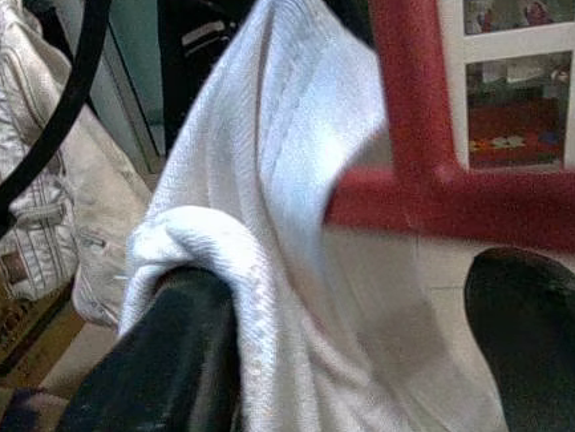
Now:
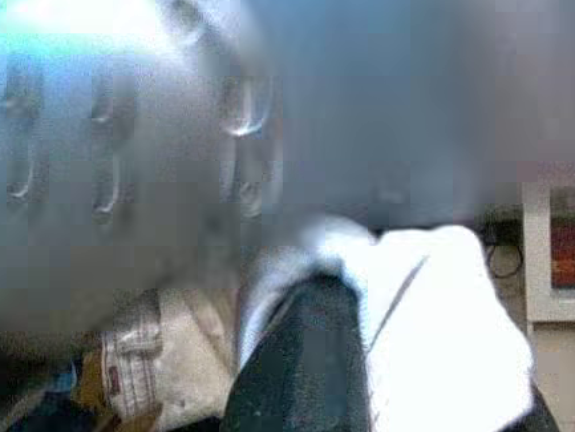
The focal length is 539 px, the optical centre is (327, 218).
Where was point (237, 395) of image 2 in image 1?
on the gripper
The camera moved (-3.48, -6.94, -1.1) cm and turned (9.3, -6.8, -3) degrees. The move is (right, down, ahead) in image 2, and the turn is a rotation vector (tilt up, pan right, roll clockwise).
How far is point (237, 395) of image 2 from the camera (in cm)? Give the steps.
In image 1: it moves with the camera, so can't triangulate
Estimated depth ≈ 7.2 cm
